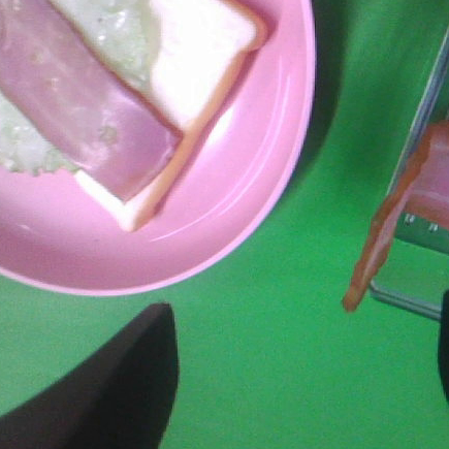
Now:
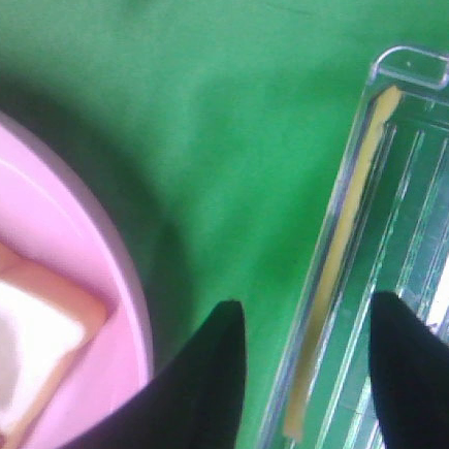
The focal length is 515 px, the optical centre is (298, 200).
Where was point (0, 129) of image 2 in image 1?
out of view
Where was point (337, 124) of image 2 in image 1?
out of view
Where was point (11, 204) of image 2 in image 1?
out of view
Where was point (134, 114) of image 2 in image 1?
out of view
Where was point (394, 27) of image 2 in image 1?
out of view
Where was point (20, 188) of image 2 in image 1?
out of view
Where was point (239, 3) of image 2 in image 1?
out of view
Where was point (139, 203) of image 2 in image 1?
out of view
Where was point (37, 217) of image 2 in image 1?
out of view
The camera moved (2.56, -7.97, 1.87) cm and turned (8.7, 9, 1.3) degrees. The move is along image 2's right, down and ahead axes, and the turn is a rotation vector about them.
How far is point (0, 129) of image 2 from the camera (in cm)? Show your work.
In image 1: out of view, so can't triangulate
Depth ≈ 16.1 cm
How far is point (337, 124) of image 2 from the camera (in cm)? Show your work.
In image 1: out of view, so can't triangulate
Depth ≈ 19.4 cm
